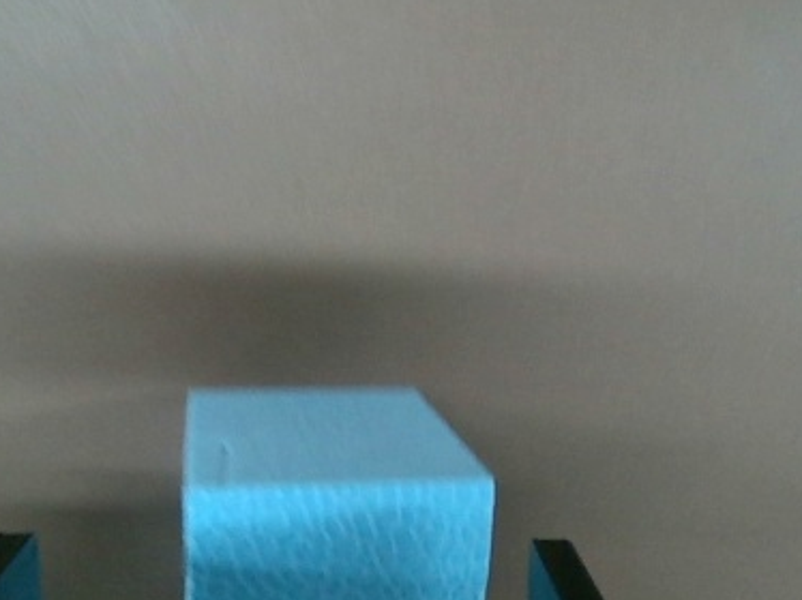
Using the gripper's own axes, the move from the fingertips to the blue block at pixel column 339, row 511 is 0.010 m to the right, 0.018 m up and 0.021 m back.
